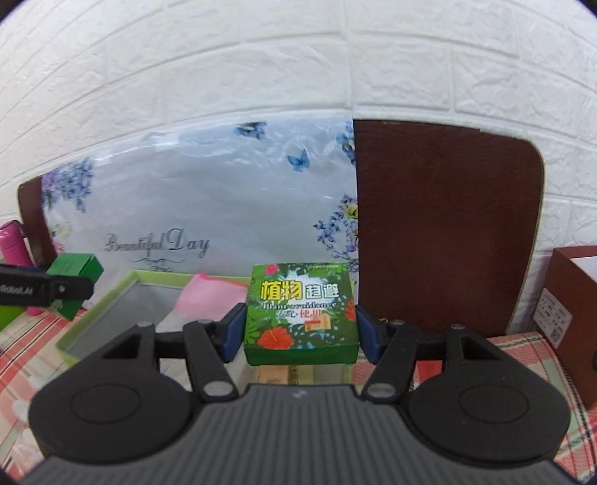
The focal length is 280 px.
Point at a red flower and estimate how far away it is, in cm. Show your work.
Position in the image: (276, 339)
Endpoints: (259, 337), (292, 337)
Size in the image = 292 - 259 = 33 px
Actual size ~ 1.5 cm
Depth = focal length * actual size / size in the image = 280 * 1.5 / 33 = 12.7 cm
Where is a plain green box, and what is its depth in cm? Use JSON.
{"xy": [69, 263], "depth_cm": 18.0}
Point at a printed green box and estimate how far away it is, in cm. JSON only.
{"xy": [301, 305], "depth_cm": 13.5}
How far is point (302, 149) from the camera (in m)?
0.238
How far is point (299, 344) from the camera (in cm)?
11.9
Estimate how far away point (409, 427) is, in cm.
4.4
